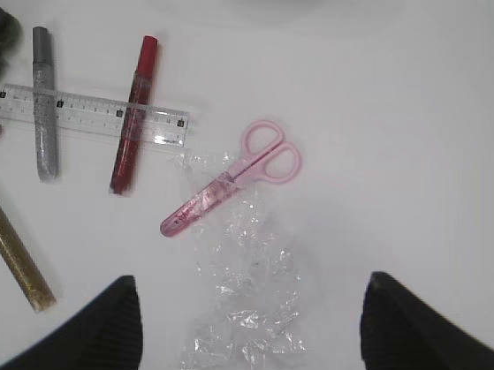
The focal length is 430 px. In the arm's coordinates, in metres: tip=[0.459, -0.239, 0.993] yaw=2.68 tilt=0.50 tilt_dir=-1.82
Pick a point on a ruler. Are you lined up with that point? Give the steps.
Ruler: pixel (83, 114)
Spot straight below the gripper: (275, 244)
Offset right in the picture ≈ -0.150 m
Offset up in the picture ≈ 0.105 m
Picture right, in the arm's axes = (cos(yaw), sin(yaw)) = (cos(2.68), sin(2.68)) = (-0.895, 0.445)
Picture up, in the arm's axes = (-sin(yaw), cos(yaw)) = (-0.445, -0.895)
Move = offset right · picture right + offset up · picture up = -0.150 · (-0.895, 0.445) + 0.105 · (-0.445, -0.895) = (0.088, -0.161) m
Goal = tip + move = (0.459, -0.239) + (0.088, -0.161) = (0.547, -0.400) m
Distance to move = √(0.088² + (-0.161)²) = 0.183 m
Lined up (within 0.02 m)? 0.183 ≥ 0.02, so no
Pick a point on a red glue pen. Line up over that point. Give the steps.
Red glue pen: pixel (122, 177)
Spot straight below the gripper: (275, 244)
Offset right in the picture ≈ -0.118 m
Offset up in the picture ≈ 0.054 m
Picture right, in the arm's axes = (cos(yaw), sin(yaw)) = (cos(2.68), sin(2.68)) = (-0.895, 0.445)
Picture up, in the arm's axes = (-sin(yaw), cos(yaw)) = (-0.445, -0.895)
Move = offset right · picture right + offset up · picture up = -0.118 · (-0.895, 0.445) + 0.054 · (-0.445, -0.895) = (0.082, -0.101) m
Goal = tip + move = (0.459, -0.239) + (0.082, -0.101) = (0.541, -0.340) m
Distance to move = √(0.082² + (-0.101)²) = 0.130 m
Lined up to begin with (within 0.02 m)? 0.130 ≥ 0.02, so no
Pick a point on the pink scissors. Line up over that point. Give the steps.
Pink scissors: pixel (249, 169)
Spot straight below the gripper: (275, 244)
Offset right in the picture ≈ -0.019 m
Offset up in the picture ≈ 0.059 m
Picture right, in the arm's axes = (cos(yaw), sin(yaw)) = (cos(2.68), sin(2.68)) = (-0.895, 0.445)
Picture up, in the arm's axes = (-sin(yaw), cos(yaw)) = (-0.445, -0.895)
Move = offset right · picture right + offset up · picture up = -0.019 · (-0.895, 0.445) + 0.059 · (-0.445, -0.895) = (-0.009, -0.061) m
Goal = tip + move = (0.459, -0.239) + (-0.009, -0.061) = (0.450, -0.300) m
Distance to move = √((-0.009)² + (-0.061)²) = 0.062 m
Lined up to begin with (within 0.02 m)? 0.062 ≥ 0.02, so no
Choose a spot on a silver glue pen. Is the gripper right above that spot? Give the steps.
Silver glue pen: pixel (43, 72)
Spot straight below the gripper: (275, 244)
Offset right in the picture ≈ -0.188 m
Offset up in the picture ≈ 0.141 m
Picture right, in the arm's axes = (cos(yaw), sin(yaw)) = (cos(2.68), sin(2.68)) = (-0.895, 0.445)
Picture up, in the arm's axes = (-sin(yaw), cos(yaw)) = (-0.445, -0.895)
Move = offset right · picture right + offset up · picture up = -0.188 · (-0.895, 0.445) + 0.141 · (-0.445, -0.895) = (0.106, -0.210) m
Goal = tip + move = (0.459, -0.239) + (0.106, -0.210) = (0.565, -0.449) m
Distance to move = √(0.106² + (-0.210)²) = 0.235 m
Lined up (within 0.02 m)? 0.235 ≥ 0.02, so no
